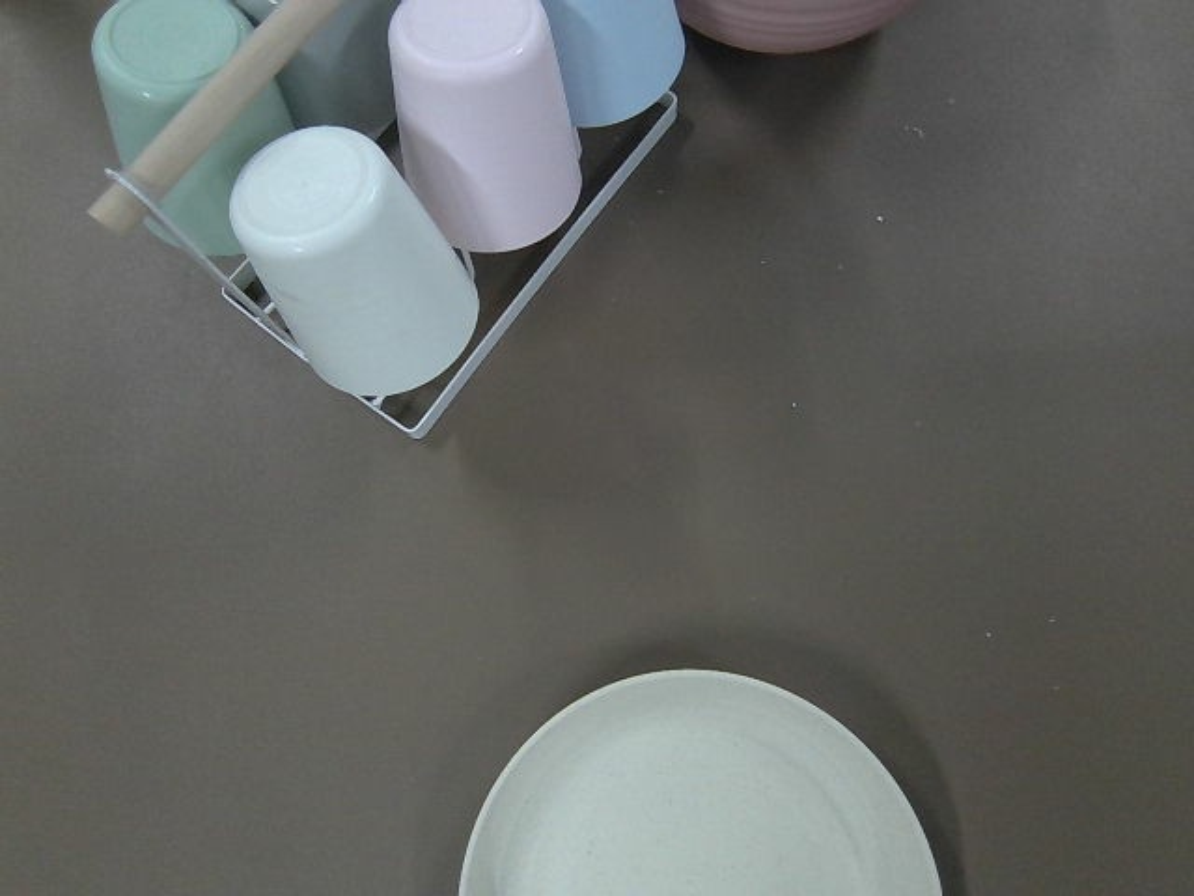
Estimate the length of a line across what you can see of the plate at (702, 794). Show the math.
Real span ≈ 17.1 cm
Edge pixels: (495, 783), (896, 783)
Span in pixels = 896 - 495 = 401 px
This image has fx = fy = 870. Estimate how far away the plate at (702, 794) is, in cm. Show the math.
Distance from the camera = focal length * real span / span in pixels = 870 * 17.1 / 401 = 37.1 cm
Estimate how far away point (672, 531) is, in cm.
41.9
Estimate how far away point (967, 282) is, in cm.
43.9
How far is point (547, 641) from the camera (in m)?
0.410
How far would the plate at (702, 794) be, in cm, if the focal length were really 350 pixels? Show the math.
Distance from the camera = focal length * real span / span in pixels = 350 * 17.1 / 401 = 14.9 cm
